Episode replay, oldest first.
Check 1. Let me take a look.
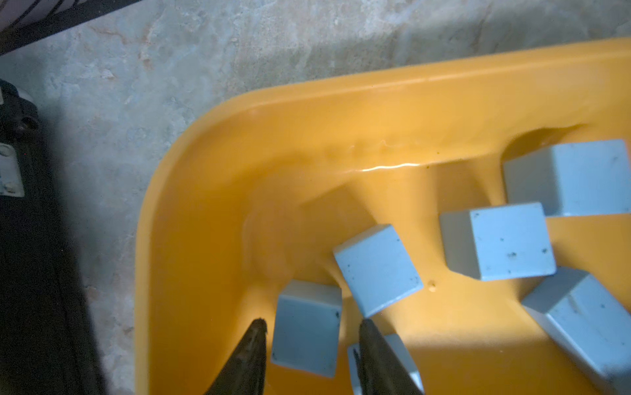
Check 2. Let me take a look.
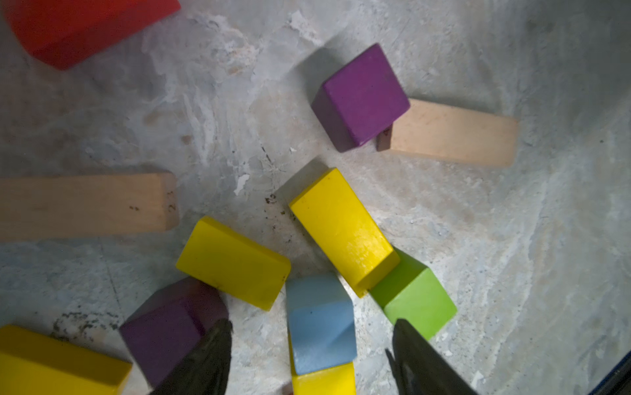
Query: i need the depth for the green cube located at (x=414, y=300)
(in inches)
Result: 4.2
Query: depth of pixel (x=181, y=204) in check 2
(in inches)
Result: 4.4
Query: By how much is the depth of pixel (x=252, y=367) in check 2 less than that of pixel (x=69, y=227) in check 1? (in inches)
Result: 0.9
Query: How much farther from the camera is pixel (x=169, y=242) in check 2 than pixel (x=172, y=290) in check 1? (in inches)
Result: 1.1
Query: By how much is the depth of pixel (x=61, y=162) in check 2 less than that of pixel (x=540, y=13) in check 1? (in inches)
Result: 1.2
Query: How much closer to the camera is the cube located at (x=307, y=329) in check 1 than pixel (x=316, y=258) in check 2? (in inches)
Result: 1.0
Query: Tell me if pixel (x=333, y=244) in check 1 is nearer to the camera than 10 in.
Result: yes
